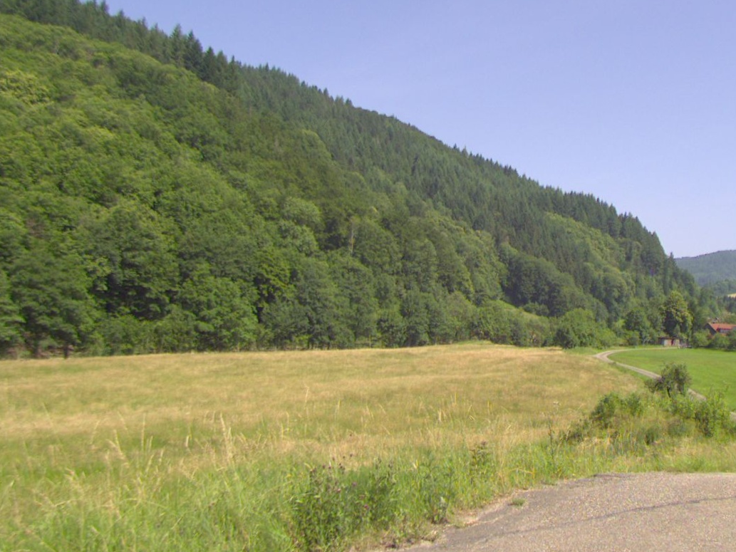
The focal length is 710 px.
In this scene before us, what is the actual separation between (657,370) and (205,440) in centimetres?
5070

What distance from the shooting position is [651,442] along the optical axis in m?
30.7

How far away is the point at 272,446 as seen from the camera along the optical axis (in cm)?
4127

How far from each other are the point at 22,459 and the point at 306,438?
52.1 feet

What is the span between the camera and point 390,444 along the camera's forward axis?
44.5 metres

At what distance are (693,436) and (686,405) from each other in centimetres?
941

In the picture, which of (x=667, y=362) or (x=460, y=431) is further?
(x=667, y=362)

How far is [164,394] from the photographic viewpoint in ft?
223

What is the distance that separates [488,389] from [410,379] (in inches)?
398

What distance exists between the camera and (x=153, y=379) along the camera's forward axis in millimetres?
78108

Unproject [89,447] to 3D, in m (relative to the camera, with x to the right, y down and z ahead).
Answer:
(-14.86, 8.94, 39.74)

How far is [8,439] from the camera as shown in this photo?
41824mm

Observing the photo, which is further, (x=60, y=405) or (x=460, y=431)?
(x=60, y=405)

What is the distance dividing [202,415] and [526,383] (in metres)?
39.5

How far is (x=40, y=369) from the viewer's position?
83126mm

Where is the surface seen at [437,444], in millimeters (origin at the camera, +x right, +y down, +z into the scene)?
(4548, 10464, 45154)

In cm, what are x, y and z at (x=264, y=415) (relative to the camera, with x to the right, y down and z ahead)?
(-719, 953, 5080)

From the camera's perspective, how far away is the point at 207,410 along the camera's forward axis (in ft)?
176

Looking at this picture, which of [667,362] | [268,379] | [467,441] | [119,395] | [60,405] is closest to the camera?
[467,441]

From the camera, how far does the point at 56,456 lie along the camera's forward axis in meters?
38.2

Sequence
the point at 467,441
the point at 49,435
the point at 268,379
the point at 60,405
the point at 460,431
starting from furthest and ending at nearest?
1. the point at 268,379
2. the point at 60,405
3. the point at 460,431
4. the point at 467,441
5. the point at 49,435

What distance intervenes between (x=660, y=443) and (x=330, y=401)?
1360 inches

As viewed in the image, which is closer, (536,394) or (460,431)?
(460,431)
